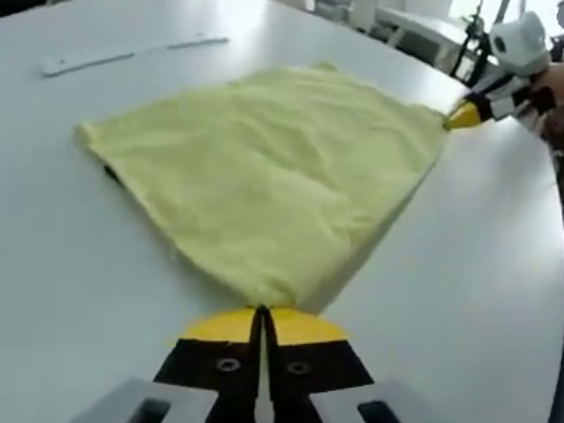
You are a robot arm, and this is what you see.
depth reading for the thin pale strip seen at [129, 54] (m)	0.338
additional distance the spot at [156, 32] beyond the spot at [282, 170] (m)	0.188
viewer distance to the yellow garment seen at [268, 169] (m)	0.227
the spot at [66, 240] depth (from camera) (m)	0.147
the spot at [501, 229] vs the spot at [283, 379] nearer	spot at [283, 379]
